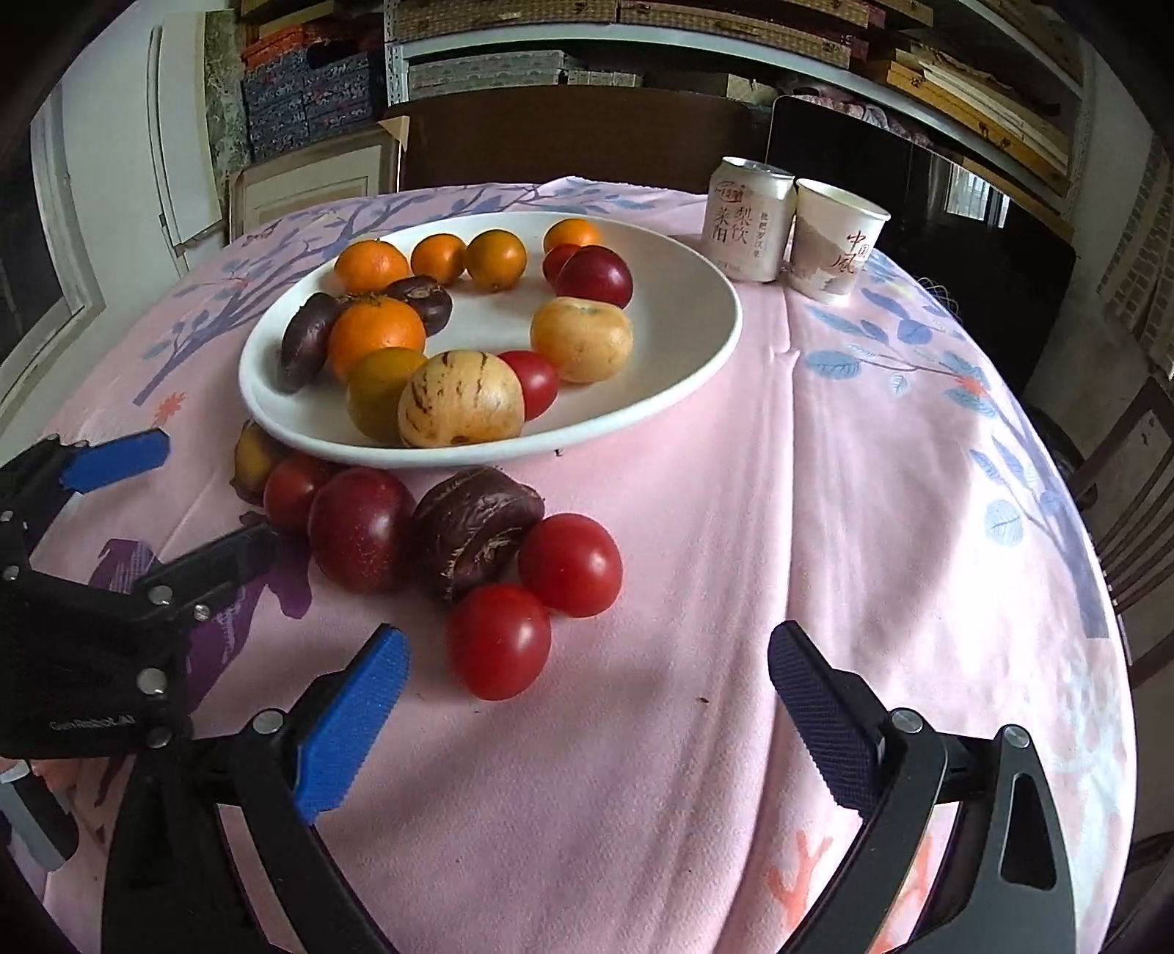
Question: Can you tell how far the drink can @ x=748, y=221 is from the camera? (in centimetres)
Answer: Around 25.2 cm.

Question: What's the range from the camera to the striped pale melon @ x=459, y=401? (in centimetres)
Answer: I'd estimate 12.2 cm.

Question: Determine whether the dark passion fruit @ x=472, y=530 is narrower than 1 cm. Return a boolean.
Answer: False

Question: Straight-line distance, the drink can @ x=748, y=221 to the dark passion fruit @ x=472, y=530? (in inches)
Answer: Somewhere around 10.9 in.

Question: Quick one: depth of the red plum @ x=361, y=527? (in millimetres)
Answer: It's 117 mm away.

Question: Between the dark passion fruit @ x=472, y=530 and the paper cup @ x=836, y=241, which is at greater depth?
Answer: The paper cup is more distant.

